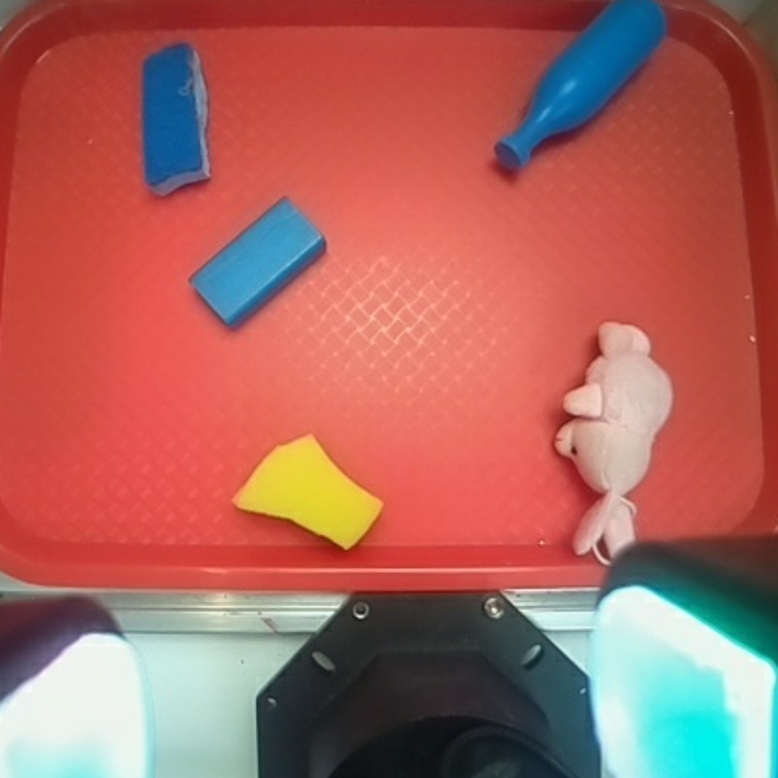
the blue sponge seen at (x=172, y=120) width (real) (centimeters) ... 3
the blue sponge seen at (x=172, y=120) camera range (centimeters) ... 29
